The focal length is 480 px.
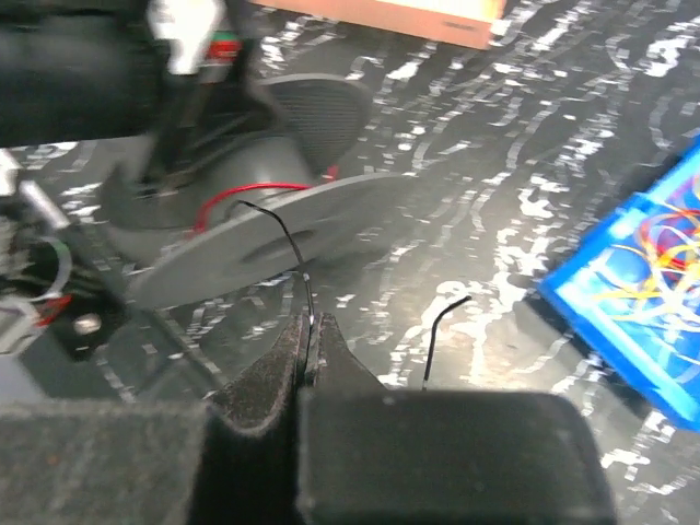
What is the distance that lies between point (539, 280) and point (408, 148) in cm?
17.8

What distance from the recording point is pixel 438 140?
47.4 cm

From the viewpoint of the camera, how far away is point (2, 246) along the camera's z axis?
36.1 centimetres

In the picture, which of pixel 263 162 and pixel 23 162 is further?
pixel 23 162

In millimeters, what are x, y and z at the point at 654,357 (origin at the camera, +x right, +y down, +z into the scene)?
(259, 81, 407)

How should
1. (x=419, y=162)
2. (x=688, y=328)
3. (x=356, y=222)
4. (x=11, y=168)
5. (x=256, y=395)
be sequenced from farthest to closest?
(x=11, y=168) > (x=419, y=162) > (x=688, y=328) > (x=356, y=222) > (x=256, y=395)

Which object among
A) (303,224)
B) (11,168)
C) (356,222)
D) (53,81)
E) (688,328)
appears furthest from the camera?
(11,168)

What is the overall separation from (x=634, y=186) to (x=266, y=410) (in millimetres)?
477

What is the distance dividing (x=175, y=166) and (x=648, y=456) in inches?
16.72

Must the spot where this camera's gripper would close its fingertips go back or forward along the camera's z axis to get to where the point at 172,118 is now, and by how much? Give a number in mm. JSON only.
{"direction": "forward", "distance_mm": 24}

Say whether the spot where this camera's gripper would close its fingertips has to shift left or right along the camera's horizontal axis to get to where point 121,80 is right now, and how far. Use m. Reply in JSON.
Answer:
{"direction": "left", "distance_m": 0.065}

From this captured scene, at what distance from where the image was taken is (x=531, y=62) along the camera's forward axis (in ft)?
1.596

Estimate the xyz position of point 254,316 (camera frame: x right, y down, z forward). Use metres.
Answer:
(-0.091, 0.051, 0.447)

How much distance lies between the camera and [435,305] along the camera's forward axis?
0.437 meters

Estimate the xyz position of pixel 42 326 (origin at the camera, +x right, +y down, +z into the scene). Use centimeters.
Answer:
(-30.8, 6.4, 46.1)

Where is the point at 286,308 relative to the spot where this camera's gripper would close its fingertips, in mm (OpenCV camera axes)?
(-49, 25, 298)

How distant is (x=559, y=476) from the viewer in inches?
1.20

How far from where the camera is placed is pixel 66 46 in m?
0.146

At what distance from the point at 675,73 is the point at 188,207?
48.2 cm

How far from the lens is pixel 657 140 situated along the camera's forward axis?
457 millimetres

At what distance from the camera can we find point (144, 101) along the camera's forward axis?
0.168m

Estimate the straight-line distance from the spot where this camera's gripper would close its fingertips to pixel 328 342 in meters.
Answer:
0.037

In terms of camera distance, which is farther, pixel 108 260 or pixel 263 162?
pixel 108 260

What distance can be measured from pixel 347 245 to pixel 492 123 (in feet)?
0.622

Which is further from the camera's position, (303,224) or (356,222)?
(356,222)

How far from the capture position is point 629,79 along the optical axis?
47.4cm

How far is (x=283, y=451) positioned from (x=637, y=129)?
0.510 meters
